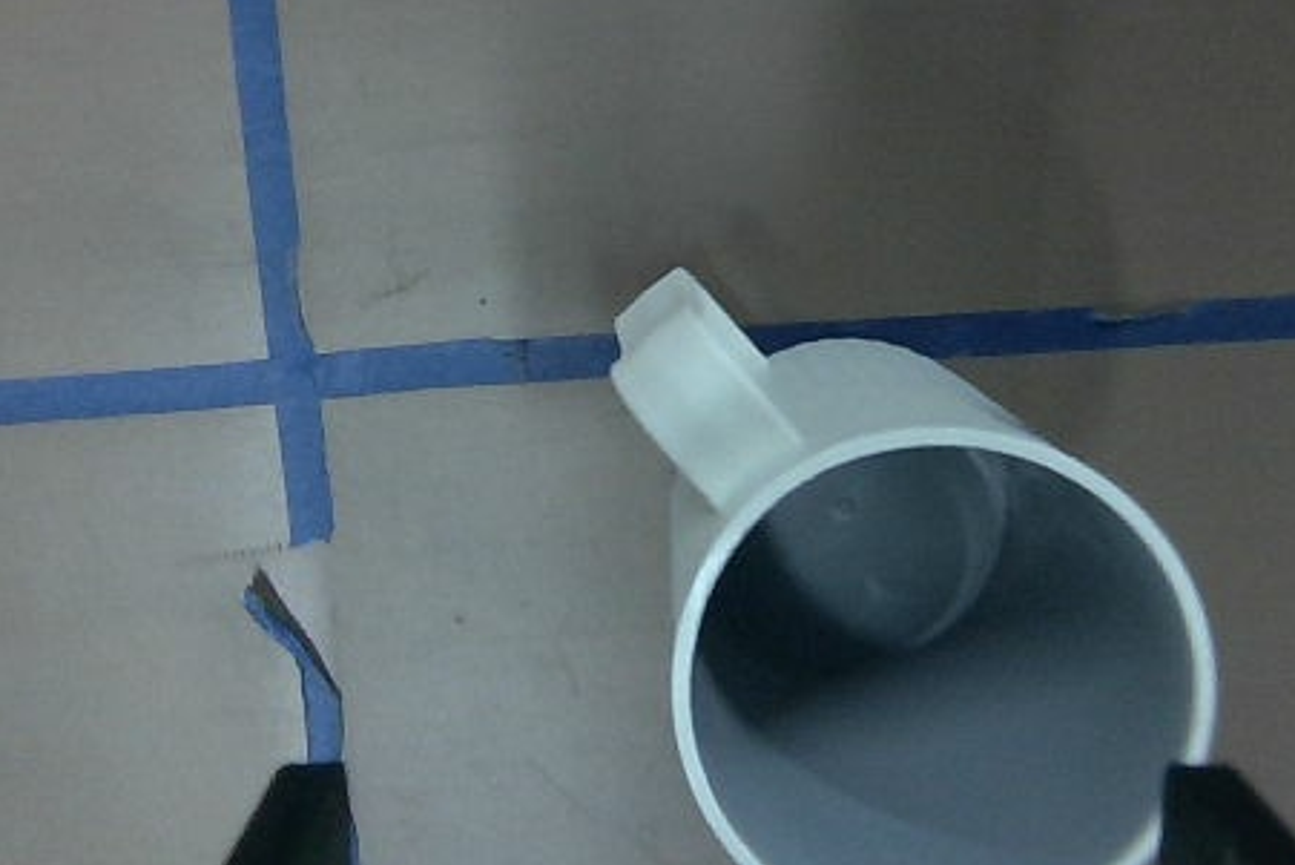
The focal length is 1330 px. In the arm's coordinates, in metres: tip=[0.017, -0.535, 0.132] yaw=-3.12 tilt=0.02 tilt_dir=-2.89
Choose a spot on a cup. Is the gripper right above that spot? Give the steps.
Cup: pixel (943, 656)
Spot straight below the gripper: (721, 664)
Gap right in the picture ≈ 0.053 m
Gap up in the picture ≈ -0.030 m
Picture right, in the arm's axes = (cos(yaw), sin(yaw)) = (cos(-3.12), sin(-3.12)) = (-1.000, -0.022)
Picture up, in the arm's axes = (-sin(yaw), cos(yaw)) = (0.022, -1.000)
Move = gap right × picture right + gap up × picture up = 0.053 × (-1.000, -0.022) + (-0.030) × (0.022, -1.000) = (-0.054, 0.029) m
Goal = tip + move = (0.017, -0.535) + (-0.054, 0.029) = (-0.037, -0.506) m
Distance to move = √((-0.054)² + 0.029²) = 0.061 m
Lined up (within 0.02 m)? 0.061 ≥ 0.02, so no
